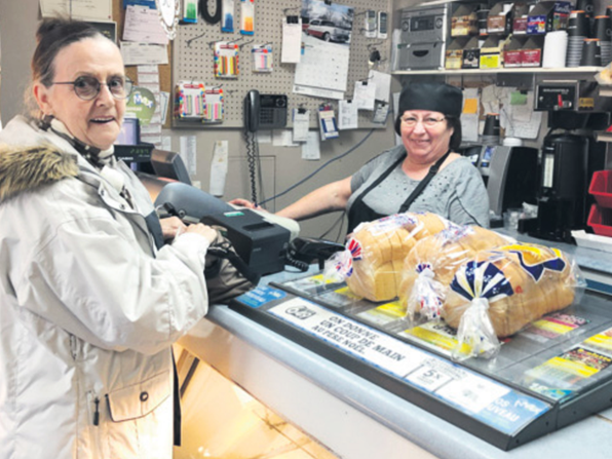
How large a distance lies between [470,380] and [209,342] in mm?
833

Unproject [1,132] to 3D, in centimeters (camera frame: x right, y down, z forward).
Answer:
(-73, -23, 155)

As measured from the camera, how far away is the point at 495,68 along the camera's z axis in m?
3.92

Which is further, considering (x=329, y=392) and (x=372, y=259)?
(x=372, y=259)

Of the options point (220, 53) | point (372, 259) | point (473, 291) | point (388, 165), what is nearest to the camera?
point (473, 291)

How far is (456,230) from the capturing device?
159cm

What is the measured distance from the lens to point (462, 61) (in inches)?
164

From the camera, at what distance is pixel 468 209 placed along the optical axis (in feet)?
8.56

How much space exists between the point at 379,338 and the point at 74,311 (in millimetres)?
657

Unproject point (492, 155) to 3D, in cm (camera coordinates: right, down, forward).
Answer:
(105, -42, 364)

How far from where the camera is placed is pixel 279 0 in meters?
4.15

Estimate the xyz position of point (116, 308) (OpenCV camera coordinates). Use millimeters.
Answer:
(-396, 165, 1351)

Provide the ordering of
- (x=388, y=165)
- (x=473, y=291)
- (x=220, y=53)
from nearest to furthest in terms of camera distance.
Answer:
(x=473, y=291), (x=388, y=165), (x=220, y=53)

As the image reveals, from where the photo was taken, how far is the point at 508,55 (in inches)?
149

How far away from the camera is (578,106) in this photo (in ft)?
10.4

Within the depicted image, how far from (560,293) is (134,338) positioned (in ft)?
3.14

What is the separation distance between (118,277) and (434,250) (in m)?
0.72

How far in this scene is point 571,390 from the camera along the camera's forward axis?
1112mm

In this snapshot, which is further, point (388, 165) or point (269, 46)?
point (269, 46)

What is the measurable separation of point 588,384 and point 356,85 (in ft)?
12.3

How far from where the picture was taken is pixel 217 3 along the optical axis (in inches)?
153

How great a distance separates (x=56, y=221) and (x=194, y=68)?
271 cm
